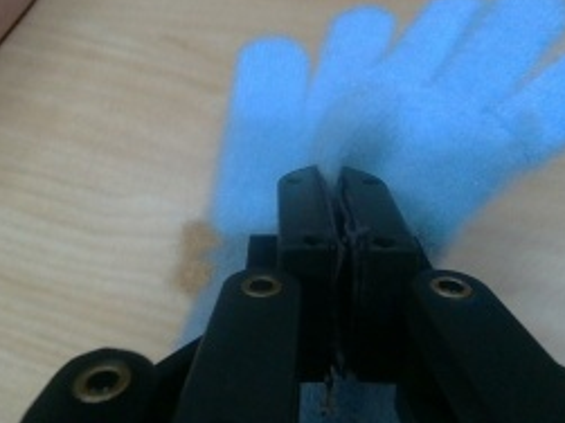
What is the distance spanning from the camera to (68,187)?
0.734ft

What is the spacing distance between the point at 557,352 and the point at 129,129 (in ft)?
0.654

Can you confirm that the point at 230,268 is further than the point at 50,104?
No

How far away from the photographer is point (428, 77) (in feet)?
0.713

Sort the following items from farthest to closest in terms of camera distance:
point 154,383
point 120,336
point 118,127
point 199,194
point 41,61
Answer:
point 41,61 > point 118,127 > point 199,194 > point 120,336 > point 154,383

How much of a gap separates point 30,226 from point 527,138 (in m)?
0.217

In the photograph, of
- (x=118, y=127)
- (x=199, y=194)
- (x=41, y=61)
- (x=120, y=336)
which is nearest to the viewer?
(x=120, y=336)

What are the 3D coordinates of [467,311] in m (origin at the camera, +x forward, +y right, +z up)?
(0.068, 0.025, -0.014)

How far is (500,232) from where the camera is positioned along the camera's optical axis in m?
0.184

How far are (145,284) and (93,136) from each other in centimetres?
8.6

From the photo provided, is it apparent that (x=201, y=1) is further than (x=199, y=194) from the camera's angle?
Yes

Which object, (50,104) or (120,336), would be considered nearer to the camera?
(120,336)

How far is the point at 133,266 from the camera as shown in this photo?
200mm

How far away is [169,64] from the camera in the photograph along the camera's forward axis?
0.828ft

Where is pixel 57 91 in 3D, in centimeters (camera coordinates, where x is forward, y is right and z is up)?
(25.5, -12.0, 6.4)

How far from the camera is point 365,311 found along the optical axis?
0.080 meters

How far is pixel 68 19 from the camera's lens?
0.928 ft

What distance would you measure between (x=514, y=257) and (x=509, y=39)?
0.108 m

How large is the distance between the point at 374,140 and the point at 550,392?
14.9 cm

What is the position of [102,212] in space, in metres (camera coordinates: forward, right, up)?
(0.214, -0.079, 0.000)

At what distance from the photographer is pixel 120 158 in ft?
0.746

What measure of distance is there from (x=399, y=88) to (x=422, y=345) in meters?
0.166

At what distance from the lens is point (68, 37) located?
0.275 metres
